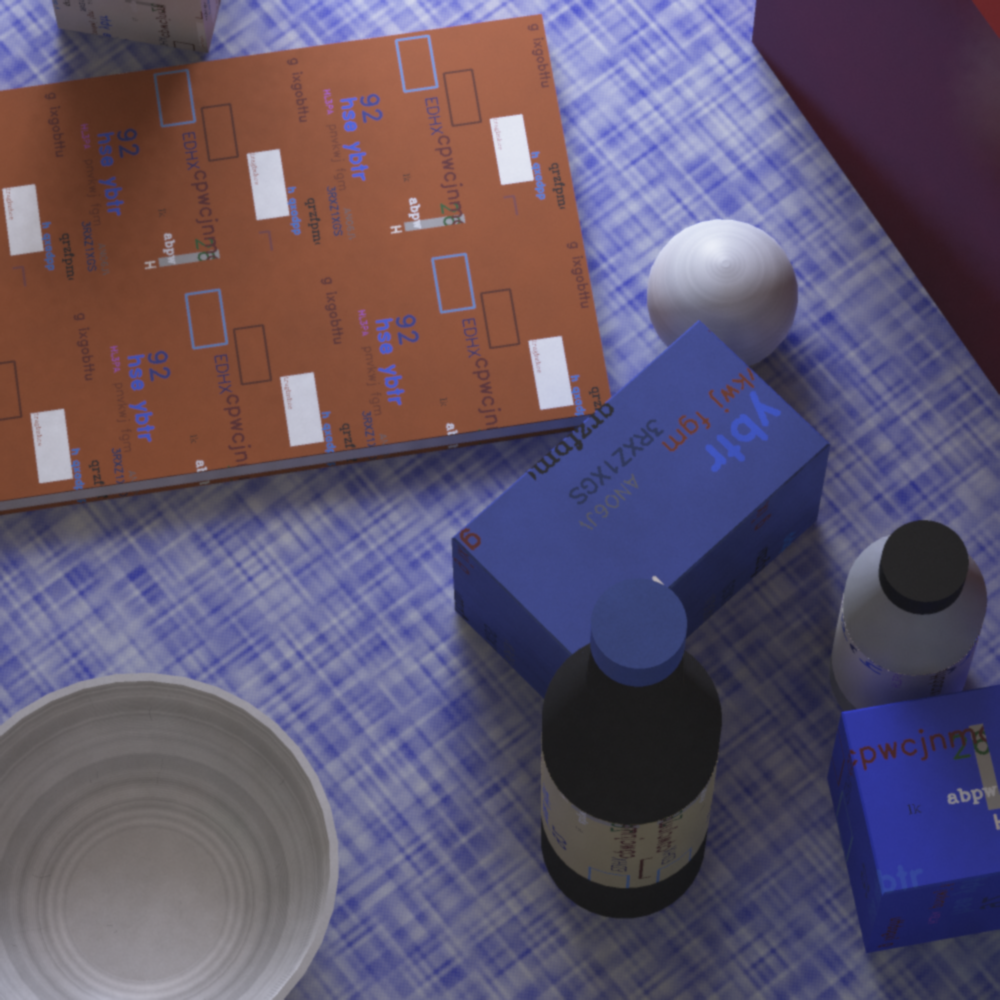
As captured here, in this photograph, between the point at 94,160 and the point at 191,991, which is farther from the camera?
the point at 94,160

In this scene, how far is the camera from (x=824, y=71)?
5.170 feet

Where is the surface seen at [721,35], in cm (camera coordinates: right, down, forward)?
(8.7, -18.2, 164.0)

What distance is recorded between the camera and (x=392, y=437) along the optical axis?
1563 millimetres

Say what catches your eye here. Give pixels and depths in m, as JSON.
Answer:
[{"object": "bottle", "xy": [629, 757], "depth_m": 1.362}, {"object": "ball", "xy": [724, 287], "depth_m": 1.539}]

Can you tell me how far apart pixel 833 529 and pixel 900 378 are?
0.067 meters

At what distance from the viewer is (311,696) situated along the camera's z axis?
1.541 meters

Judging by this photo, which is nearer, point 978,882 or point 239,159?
point 978,882

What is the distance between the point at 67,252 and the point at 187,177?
0.055m

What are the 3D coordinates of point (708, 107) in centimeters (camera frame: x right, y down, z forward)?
(8.1, -15.3, 162.8)

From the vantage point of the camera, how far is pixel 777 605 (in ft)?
5.094

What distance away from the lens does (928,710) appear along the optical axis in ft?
4.780

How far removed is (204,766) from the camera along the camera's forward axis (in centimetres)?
151.2

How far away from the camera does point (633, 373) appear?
5.207 ft

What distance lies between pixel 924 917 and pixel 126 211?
1.341 feet

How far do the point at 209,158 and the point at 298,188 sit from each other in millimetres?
37

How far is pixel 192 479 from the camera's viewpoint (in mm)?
1568

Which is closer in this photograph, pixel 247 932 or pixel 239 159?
pixel 247 932
